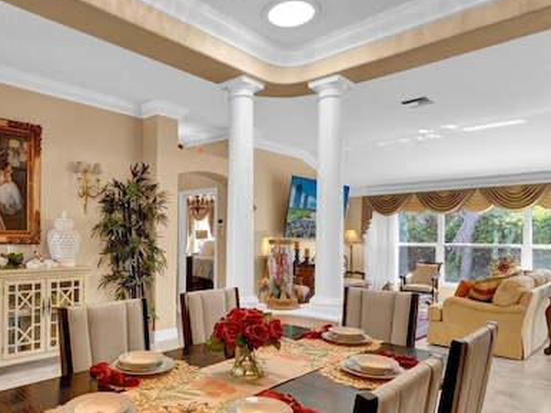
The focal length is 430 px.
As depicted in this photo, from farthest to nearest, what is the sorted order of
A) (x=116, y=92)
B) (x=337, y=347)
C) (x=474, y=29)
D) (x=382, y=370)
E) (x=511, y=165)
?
(x=511, y=165) → (x=116, y=92) → (x=474, y=29) → (x=337, y=347) → (x=382, y=370)

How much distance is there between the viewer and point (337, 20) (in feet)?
10.4

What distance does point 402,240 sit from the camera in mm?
10579

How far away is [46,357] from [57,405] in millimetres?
2898

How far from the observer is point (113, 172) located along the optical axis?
4.66 meters

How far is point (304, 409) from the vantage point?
131cm

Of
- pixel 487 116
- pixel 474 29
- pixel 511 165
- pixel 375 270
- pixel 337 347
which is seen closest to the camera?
pixel 337 347

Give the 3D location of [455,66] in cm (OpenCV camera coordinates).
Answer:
(147, -116, 400)

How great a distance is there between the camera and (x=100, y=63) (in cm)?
368

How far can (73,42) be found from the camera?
3.26 meters

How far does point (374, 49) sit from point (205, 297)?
6.81ft

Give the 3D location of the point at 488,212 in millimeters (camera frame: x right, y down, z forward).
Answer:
(4261, 159, 9597)

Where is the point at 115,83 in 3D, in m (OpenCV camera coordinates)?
(-1.59, -1.21, 4.17)

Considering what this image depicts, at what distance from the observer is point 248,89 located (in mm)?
3468

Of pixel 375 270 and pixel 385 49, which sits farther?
pixel 375 270

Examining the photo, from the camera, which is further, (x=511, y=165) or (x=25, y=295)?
(x=511, y=165)

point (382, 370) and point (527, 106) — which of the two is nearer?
point (382, 370)

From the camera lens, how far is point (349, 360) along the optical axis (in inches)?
71.4

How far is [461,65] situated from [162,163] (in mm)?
3034

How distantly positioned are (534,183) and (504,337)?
4674mm

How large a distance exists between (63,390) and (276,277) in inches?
217

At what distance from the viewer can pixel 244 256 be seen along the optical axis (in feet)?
11.2

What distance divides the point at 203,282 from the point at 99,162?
12.0 ft
